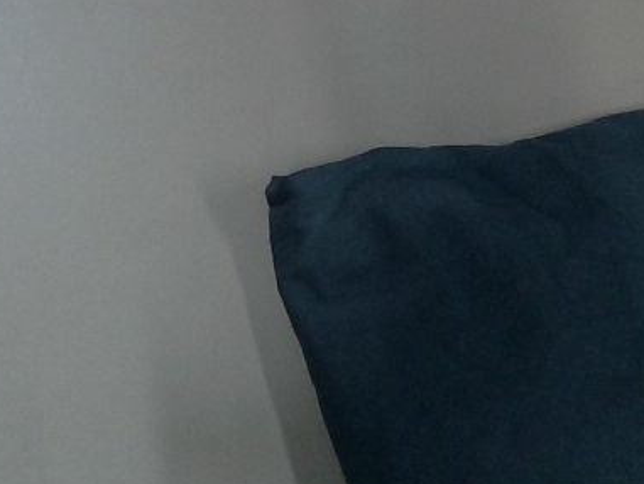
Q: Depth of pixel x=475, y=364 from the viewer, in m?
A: About 0.263 metres.
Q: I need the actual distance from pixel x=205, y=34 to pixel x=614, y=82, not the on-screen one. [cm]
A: 16.5 centimetres
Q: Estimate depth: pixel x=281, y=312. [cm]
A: Maybe 26.7 centimetres.
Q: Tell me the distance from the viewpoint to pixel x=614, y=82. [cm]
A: Depth: 32.4 centimetres.
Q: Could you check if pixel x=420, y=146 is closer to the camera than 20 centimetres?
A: No.
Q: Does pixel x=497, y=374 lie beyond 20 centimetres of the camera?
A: Yes.
